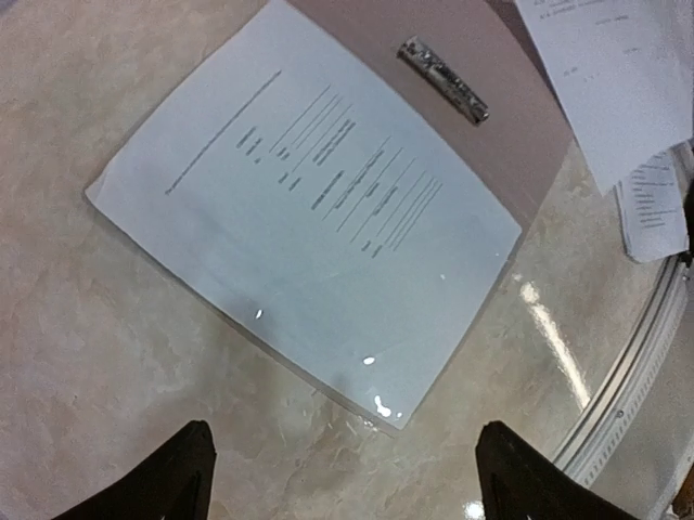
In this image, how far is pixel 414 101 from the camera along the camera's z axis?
0.968 feet

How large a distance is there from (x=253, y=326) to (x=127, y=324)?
0.09 meters

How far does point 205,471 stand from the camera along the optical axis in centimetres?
8.7

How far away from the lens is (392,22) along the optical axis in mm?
295

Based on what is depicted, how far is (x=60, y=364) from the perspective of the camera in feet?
0.67

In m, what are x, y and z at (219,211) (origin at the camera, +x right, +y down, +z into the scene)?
(-0.086, -0.029, 0.244)

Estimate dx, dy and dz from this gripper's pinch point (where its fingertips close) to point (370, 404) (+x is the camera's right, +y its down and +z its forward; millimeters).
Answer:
(20, 63, 176)

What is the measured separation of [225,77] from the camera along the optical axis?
249 mm

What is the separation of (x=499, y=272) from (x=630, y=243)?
0.24 metres

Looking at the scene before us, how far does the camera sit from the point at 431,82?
301 mm

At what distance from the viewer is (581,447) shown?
344 mm

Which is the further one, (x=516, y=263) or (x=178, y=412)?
(x=516, y=263)

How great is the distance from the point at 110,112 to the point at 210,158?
9.1 cm

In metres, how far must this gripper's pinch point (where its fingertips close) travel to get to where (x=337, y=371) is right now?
0.17

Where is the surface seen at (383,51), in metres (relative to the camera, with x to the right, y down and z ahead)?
(0.034, -0.178, 0.290)

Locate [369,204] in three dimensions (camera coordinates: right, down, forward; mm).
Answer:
(19, -38, 276)

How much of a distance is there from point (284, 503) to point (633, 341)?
0.46 meters

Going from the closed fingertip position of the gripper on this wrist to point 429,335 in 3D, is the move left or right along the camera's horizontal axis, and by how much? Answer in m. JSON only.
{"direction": "right", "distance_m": 0.068}

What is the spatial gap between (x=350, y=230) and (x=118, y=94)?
208mm

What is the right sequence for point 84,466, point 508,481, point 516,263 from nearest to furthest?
point 508,481 < point 84,466 < point 516,263

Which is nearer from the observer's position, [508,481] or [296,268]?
[508,481]

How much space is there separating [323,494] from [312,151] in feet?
0.89

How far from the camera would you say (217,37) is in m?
0.25

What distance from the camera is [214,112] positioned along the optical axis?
0.24m

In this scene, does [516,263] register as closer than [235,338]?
No

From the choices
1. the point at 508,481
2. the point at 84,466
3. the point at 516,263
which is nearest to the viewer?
the point at 508,481

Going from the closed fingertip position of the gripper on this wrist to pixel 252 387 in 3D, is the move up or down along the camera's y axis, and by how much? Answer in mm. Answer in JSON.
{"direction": "down", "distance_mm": 41}
